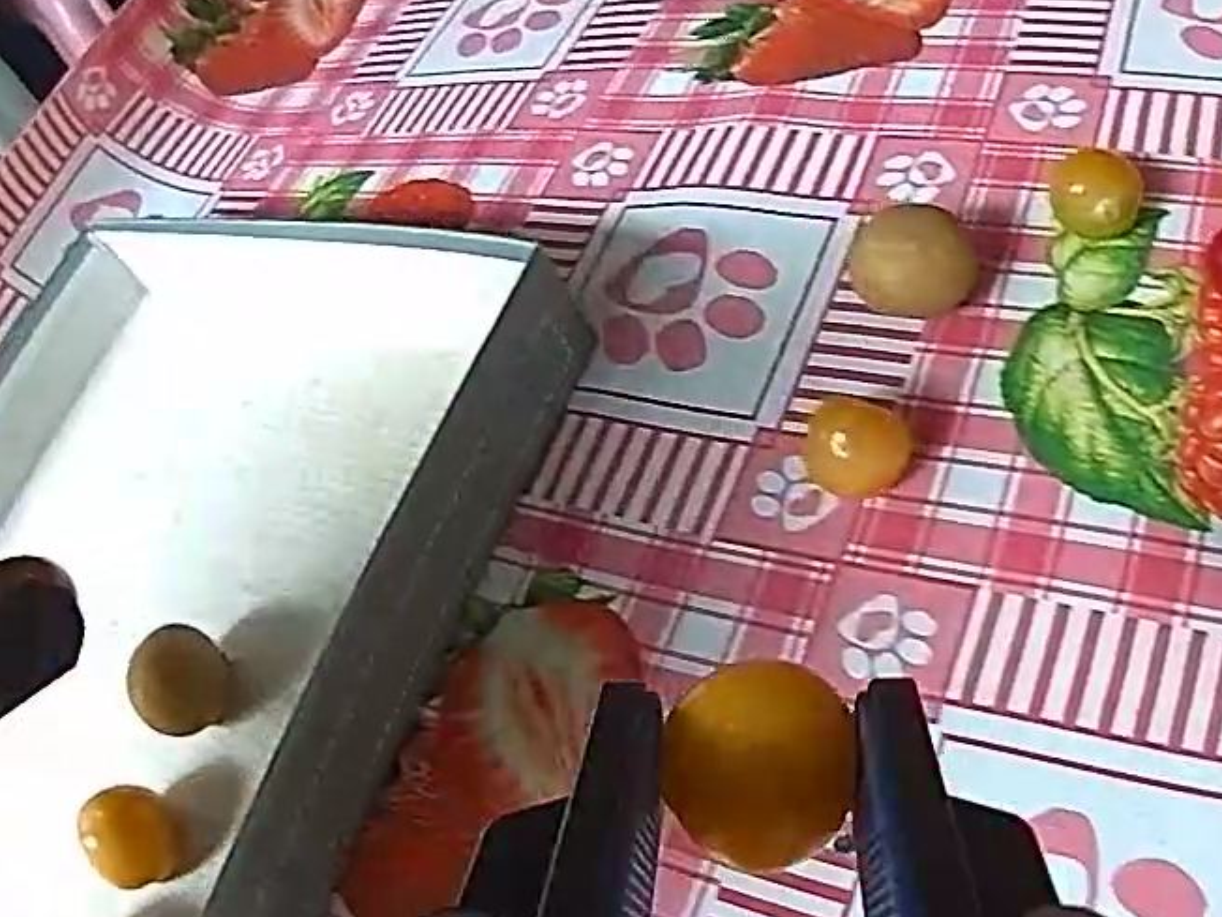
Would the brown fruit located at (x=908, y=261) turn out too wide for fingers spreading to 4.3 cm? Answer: Nope
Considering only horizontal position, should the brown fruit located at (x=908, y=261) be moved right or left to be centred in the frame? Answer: Left
